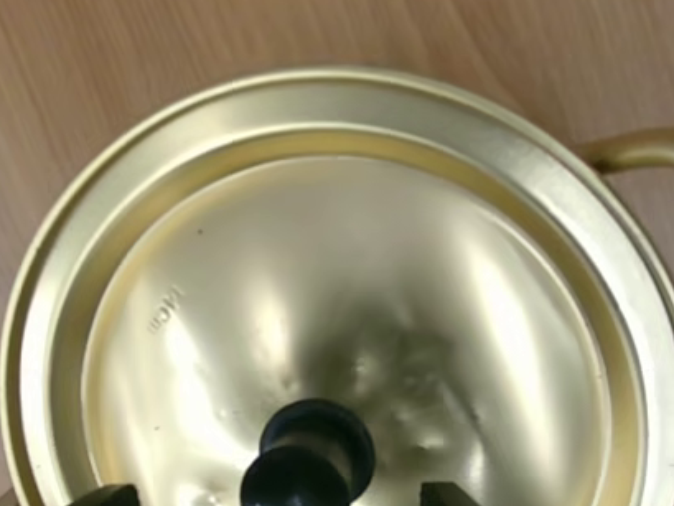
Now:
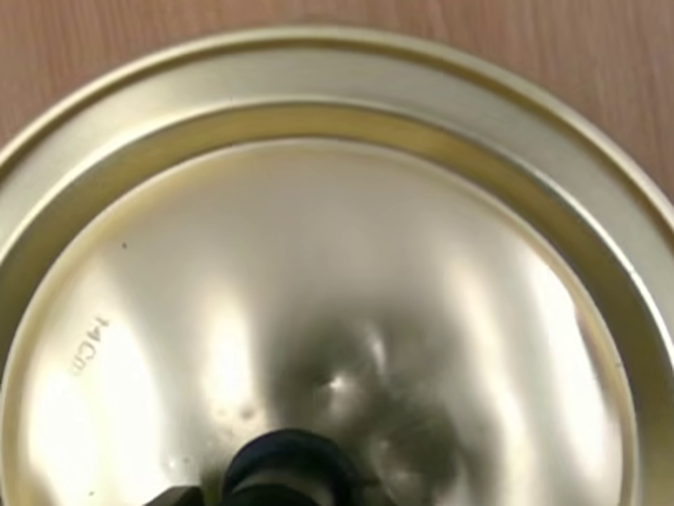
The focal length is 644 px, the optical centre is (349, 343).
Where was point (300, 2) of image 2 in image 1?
[346, 25]
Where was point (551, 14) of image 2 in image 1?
out of view
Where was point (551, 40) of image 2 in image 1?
[557, 8]
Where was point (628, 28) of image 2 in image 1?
out of view
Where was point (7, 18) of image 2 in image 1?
[127, 89]
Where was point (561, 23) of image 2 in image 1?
out of view
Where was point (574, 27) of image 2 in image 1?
out of view
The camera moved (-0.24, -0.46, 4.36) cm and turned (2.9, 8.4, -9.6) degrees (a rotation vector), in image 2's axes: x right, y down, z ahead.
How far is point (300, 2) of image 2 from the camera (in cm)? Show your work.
In image 1: (346, 25)
Lens distortion: small
With the camera's turn undone = (346, 25) rotated by (-2.9, -8.4, 9.6) degrees = (302, 59)
Disparity in y = 59 - 2 = 57 px
Pixels from centre = 59 - 343 = -284 px
Depth = (focal length · move down - pixels from centre · move ahead) / disparity = (644 · (-0.46) - (-284) · 4.36) / 57 = (-296.24 - (-1238.24)) / 57 = 942 / 57 = 16.5 cm
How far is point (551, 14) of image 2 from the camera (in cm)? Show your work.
In image 1: out of view, so can't triangulate
Depth ≈ 16.1 cm
